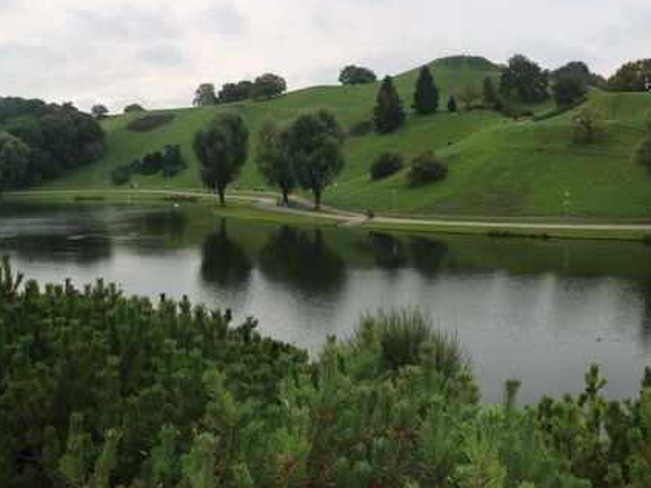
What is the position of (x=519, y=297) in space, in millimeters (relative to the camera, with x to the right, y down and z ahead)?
(12004, 3337, 37589)

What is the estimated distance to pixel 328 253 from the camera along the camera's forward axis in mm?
55783

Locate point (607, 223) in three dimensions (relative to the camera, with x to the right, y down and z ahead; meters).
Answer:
(31.51, -2.23, 67.84)

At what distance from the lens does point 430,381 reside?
21.4 ft

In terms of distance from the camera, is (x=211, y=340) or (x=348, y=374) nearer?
(x=348, y=374)

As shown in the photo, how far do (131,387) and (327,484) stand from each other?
180 inches

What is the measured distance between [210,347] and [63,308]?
2.81 m

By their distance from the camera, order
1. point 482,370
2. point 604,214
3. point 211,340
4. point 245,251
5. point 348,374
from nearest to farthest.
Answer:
point 348,374, point 211,340, point 482,370, point 245,251, point 604,214

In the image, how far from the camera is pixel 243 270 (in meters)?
48.1

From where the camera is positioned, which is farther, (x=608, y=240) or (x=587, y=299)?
(x=608, y=240)

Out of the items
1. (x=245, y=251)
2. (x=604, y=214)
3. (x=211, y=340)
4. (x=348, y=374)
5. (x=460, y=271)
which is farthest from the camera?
(x=604, y=214)

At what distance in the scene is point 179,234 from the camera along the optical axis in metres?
70.2

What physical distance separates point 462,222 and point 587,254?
75.7 ft

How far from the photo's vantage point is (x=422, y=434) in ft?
14.6

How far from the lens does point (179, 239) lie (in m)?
66.3

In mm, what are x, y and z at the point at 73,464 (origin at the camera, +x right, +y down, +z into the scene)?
(-1782, 1554, 4321)

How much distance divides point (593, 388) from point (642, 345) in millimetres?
21161

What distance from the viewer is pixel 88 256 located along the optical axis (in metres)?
55.0

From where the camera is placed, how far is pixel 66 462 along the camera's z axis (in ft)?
14.1

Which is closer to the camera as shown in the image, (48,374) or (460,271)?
(48,374)

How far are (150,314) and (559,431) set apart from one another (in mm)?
6538

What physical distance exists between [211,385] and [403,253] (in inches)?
2026

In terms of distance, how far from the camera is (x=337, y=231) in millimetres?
71112
